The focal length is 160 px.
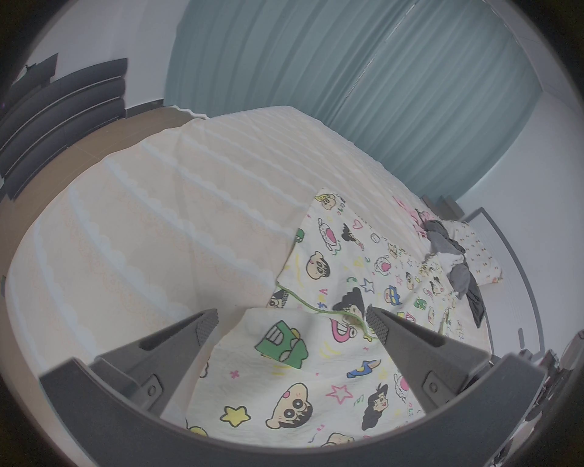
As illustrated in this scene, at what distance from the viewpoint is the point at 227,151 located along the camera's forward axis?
0.948 feet

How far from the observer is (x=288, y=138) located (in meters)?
0.48

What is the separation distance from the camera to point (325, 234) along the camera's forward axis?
26.3 cm

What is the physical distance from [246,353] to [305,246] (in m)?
0.15

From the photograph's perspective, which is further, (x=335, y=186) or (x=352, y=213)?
(x=335, y=186)

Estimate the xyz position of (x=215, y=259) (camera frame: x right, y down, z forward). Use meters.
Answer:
(-0.081, 0.029, 0.160)

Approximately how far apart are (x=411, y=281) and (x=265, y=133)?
57.1 cm

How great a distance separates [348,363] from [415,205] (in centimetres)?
103.5

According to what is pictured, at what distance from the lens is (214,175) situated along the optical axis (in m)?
0.23

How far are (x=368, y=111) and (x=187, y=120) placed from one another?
5.443 feet

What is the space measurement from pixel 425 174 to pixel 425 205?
35.9cm

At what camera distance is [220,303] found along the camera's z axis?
0.14 m

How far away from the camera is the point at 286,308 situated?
16.1 centimetres

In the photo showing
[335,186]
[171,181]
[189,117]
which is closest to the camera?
[171,181]

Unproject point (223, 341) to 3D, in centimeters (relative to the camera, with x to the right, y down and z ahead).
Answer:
(-5.9, 9.6, 11.7)

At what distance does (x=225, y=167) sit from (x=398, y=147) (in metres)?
1.54

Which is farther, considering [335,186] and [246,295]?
[335,186]

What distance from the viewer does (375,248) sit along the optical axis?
0.30 m

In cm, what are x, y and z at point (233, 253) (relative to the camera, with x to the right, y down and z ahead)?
(-6.6, 2.3, 17.4)

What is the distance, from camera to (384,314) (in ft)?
0.25

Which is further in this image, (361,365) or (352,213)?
(352,213)

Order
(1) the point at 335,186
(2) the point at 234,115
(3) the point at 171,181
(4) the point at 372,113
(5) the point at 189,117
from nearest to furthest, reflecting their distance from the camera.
(3) the point at 171,181 < (1) the point at 335,186 < (2) the point at 234,115 < (4) the point at 372,113 < (5) the point at 189,117

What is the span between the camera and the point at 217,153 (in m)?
0.27
